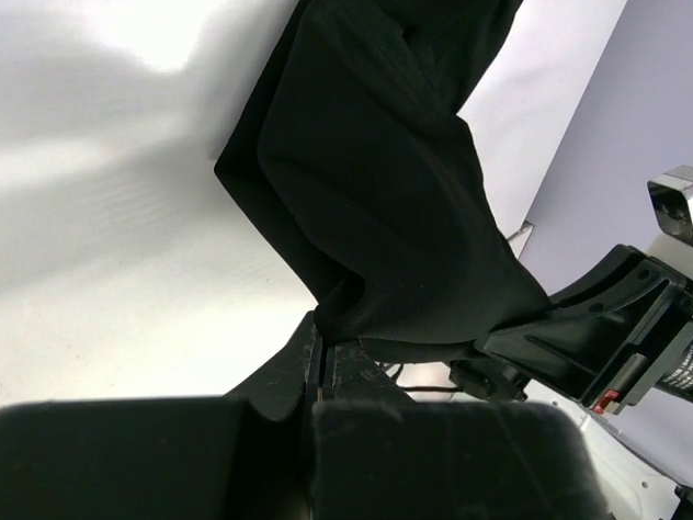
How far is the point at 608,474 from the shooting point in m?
0.464

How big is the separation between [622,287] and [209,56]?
0.262m

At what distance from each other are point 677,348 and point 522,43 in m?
0.273

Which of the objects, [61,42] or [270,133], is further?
[270,133]

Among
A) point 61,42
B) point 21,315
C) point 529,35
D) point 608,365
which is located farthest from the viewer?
point 529,35

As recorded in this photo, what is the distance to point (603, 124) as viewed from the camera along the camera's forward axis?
2.011ft

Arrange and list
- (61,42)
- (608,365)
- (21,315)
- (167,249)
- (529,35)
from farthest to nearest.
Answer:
1. (529,35)
2. (608,365)
3. (167,249)
4. (21,315)
5. (61,42)

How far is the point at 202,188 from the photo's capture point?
0.700 feet

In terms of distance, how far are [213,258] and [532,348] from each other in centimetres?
21.3

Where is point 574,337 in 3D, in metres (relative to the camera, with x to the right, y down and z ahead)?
(0.150, 0.051, 0.278)

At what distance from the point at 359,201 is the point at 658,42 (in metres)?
0.580

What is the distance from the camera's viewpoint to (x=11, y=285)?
171mm

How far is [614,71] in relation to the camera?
22.82 inches

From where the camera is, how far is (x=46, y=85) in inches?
5.66

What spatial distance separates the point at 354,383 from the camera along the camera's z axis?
0.081 m

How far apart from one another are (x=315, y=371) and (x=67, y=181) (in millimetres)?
138

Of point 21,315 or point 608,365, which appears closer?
point 21,315

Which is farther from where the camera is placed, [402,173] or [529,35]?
[529,35]

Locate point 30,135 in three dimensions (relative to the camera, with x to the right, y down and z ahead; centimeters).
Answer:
(-10.9, -4.3, 14.8)

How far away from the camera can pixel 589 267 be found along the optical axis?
28.04 inches

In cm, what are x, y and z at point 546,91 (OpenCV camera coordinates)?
(22.3, -18.8, 47.6)

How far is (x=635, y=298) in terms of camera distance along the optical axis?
0.829ft

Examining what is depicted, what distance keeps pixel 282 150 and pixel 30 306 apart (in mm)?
127
